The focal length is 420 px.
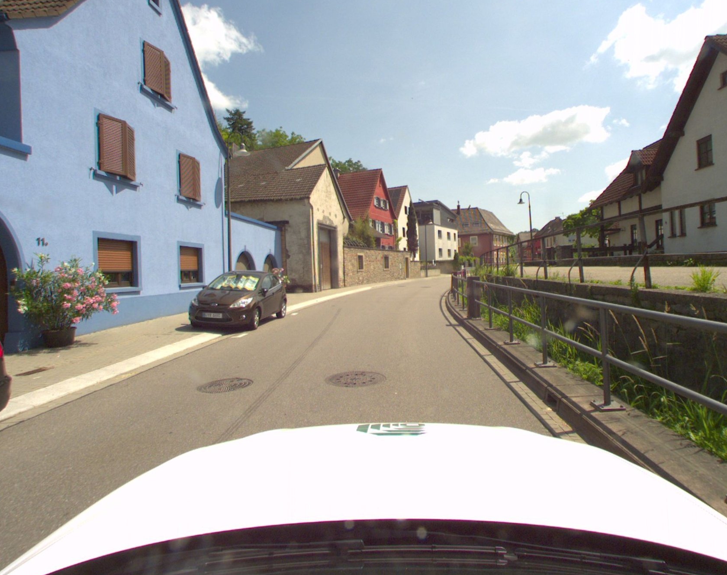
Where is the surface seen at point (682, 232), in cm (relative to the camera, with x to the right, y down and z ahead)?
(1534, -259, 1920)

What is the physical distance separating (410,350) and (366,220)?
33.8 metres

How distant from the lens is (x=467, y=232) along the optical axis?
77.5m

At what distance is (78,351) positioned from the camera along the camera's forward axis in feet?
28.1

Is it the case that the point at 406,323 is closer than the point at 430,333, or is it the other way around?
the point at 430,333

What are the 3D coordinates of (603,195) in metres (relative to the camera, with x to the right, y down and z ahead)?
(16.48, -6.23, 27.63)

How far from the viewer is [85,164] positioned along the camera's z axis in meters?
10.3

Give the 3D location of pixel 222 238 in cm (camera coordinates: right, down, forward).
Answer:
(-570, -198, 1737)

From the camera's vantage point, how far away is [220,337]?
10.0 metres

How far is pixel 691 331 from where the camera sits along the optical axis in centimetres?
449

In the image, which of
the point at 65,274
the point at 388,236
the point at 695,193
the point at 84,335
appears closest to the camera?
the point at 65,274

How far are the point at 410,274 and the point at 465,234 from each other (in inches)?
1499

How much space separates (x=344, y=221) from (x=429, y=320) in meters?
19.6

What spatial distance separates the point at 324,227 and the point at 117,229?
53.4ft

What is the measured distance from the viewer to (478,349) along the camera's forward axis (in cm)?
772

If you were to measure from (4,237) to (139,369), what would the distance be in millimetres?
4259

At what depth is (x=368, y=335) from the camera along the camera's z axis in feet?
31.5

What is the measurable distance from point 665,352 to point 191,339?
8637mm

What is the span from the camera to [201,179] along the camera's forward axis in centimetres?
1573

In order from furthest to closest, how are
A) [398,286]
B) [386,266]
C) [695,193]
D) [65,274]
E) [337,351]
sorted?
[386,266] → [398,286] → [695,193] → [65,274] → [337,351]

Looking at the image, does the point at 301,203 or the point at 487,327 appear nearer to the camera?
the point at 487,327

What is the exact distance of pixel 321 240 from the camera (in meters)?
27.4

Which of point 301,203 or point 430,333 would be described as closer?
point 430,333
